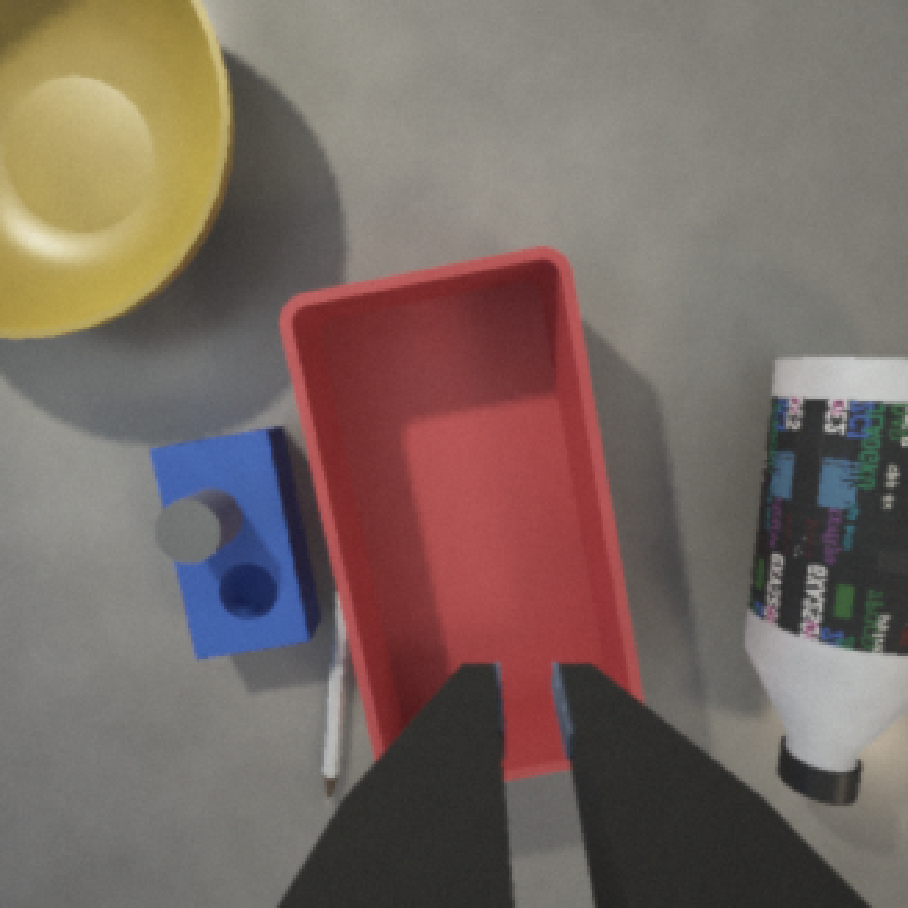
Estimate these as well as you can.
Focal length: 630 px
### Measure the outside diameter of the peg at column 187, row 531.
1.0 inches

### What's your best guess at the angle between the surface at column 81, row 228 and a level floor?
2 deg

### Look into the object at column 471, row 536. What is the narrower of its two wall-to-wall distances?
3.8 inches

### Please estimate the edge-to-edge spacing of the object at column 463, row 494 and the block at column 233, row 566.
0.8 inches

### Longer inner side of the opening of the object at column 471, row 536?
7.3 inches

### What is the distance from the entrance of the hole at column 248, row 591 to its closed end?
0.7 inches

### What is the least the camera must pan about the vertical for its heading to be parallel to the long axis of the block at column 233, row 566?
5 deg

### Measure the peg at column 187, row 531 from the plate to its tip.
1.0 inches

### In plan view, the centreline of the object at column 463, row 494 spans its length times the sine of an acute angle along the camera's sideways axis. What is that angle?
6 deg

